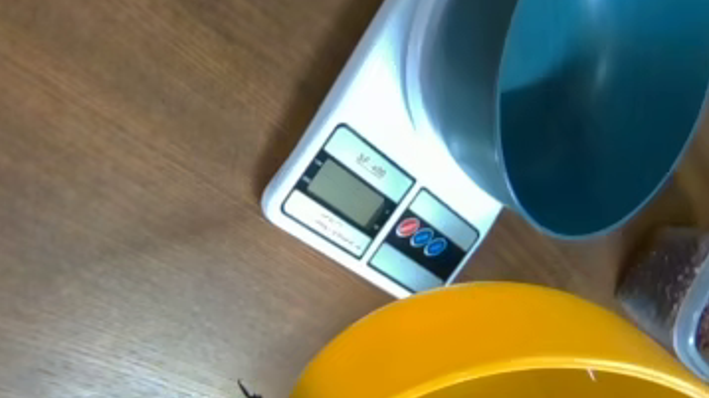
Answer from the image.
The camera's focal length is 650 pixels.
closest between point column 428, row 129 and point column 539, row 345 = point column 539, row 345
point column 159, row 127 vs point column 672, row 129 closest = point column 159, row 127
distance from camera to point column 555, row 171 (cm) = 39.0
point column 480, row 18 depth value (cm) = 28.3
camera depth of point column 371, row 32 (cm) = 33.2
